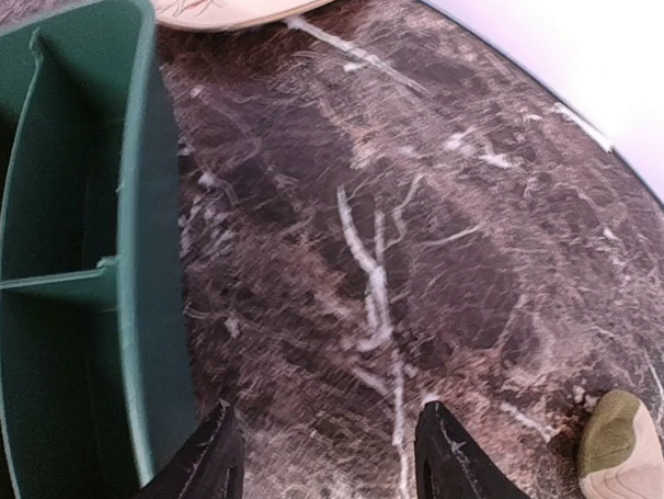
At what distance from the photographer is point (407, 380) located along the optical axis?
16.9 cm

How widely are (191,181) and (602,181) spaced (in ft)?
0.879

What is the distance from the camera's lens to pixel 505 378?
17.4cm

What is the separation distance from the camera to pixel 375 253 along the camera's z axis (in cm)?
18.4

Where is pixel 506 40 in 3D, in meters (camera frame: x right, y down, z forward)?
(0.138, -0.165, 0.243)

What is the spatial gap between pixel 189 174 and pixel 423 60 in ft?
0.542

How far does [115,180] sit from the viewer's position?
0.176 meters

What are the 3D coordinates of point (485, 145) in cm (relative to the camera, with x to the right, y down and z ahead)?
(9.4, -6.3, 21.0)

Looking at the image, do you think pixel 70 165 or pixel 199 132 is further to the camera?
pixel 199 132

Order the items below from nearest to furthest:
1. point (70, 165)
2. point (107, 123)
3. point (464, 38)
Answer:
point (70, 165) → point (107, 123) → point (464, 38)

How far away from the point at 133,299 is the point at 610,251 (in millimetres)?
264

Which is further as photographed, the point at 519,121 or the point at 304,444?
the point at 519,121

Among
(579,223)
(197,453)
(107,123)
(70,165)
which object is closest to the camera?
(197,453)

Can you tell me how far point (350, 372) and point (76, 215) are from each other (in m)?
0.157

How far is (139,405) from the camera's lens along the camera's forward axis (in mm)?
79

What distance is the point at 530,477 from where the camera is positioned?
160mm

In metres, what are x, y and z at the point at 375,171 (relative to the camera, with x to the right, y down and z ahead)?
(0.023, -0.041, 0.196)

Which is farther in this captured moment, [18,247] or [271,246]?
[271,246]

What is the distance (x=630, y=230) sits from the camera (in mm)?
210

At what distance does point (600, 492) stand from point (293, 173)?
25.4 centimetres

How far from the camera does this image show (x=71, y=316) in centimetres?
14.3

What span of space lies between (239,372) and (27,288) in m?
0.098

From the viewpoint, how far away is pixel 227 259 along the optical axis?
6.89 inches
